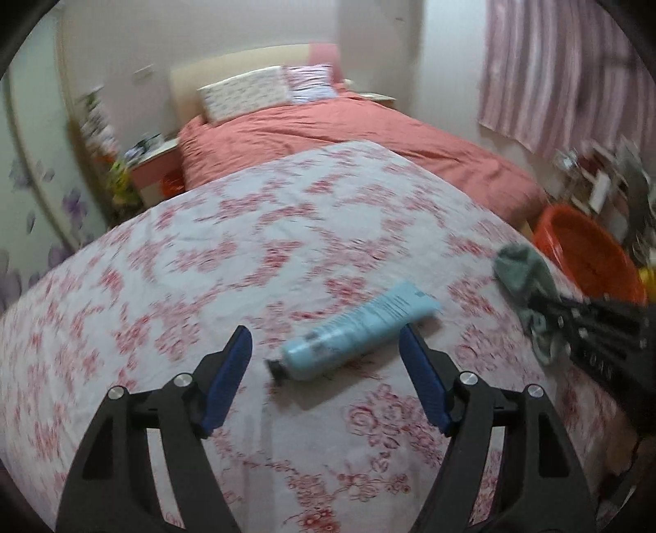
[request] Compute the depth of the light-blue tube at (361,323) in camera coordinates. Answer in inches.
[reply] 5.6 inches
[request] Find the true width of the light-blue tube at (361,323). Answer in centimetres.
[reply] 2.7 centimetres
